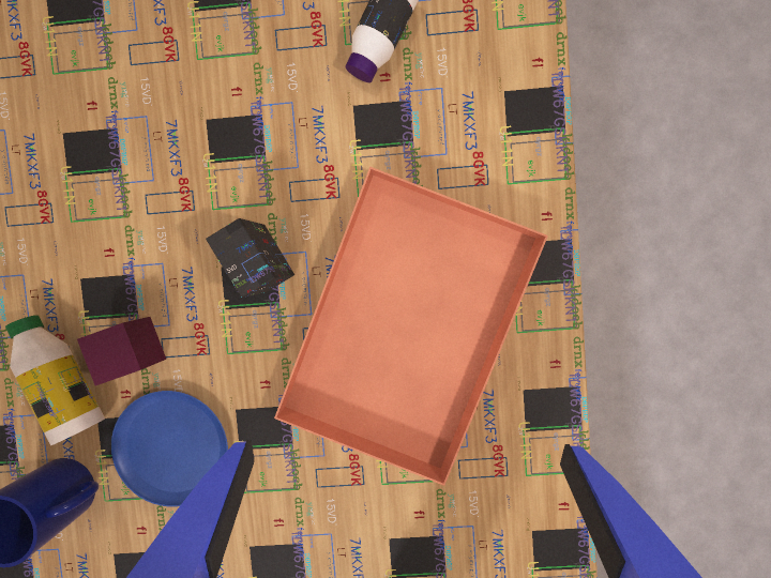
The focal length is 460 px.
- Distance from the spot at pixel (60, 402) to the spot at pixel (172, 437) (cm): 11.5
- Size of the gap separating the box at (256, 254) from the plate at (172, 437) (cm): 13.8
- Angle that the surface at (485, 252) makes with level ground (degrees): 0
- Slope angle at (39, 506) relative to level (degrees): 90
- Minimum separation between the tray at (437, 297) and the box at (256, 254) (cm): 3.9
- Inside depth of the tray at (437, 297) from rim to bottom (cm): 3.4
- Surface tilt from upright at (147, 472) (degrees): 90
